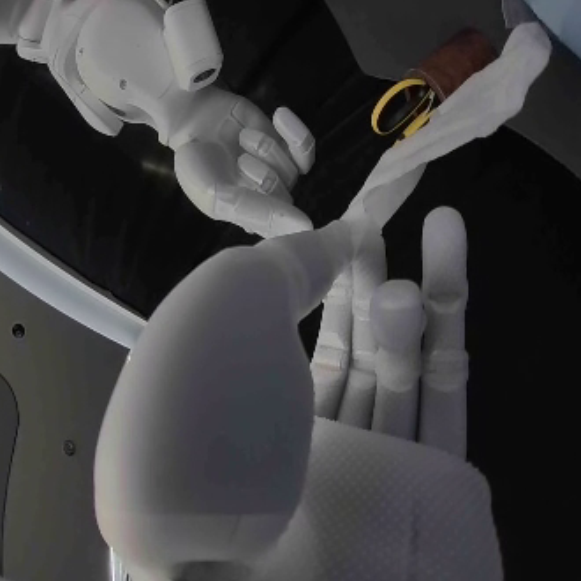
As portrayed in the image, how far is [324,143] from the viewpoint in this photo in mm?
921

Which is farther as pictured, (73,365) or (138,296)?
(138,296)

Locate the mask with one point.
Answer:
(449, 118)

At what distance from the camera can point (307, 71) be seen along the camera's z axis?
0.876 m

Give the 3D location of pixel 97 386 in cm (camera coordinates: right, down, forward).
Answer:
(-104.4, 40.7, 99.4)

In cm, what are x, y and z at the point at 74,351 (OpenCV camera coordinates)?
(-115.9, 24.9, 94.9)

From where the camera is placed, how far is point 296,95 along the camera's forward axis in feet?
3.085

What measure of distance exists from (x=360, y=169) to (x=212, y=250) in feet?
2.903

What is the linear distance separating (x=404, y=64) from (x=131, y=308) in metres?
1.715

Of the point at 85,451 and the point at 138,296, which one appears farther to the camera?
the point at 138,296

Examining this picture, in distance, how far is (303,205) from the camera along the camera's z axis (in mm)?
936

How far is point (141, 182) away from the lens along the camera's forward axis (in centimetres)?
97.6

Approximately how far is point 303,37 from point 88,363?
1.643m

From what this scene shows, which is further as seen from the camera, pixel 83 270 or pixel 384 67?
pixel 83 270

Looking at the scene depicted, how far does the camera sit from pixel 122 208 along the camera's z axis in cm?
101.6

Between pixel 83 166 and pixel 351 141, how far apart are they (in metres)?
1.202

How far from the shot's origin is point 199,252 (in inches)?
51.37

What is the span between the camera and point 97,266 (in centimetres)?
115.2
